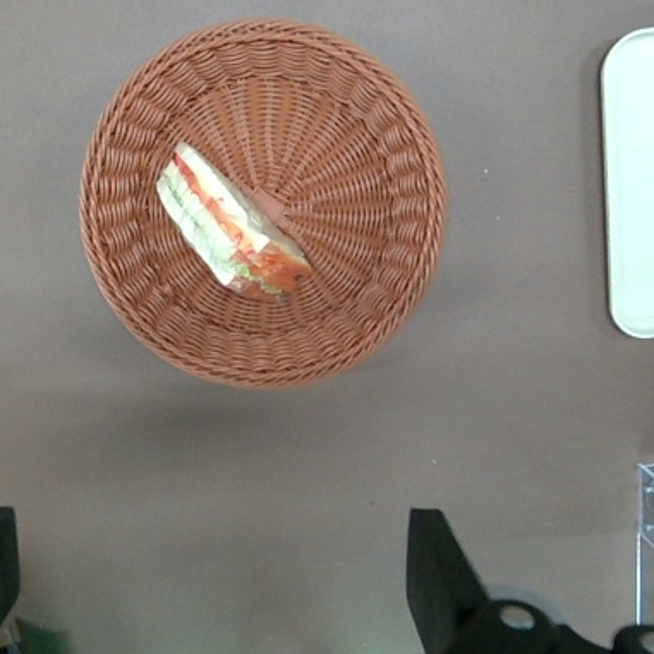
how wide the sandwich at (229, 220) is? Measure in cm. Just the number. 5.3
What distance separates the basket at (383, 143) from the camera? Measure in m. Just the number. 0.553
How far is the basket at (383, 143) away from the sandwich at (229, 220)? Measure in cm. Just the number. 15.9
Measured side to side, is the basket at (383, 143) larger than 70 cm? No.
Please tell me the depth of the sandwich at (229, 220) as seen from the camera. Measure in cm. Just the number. 48.5
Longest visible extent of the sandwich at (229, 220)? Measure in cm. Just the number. 14.2
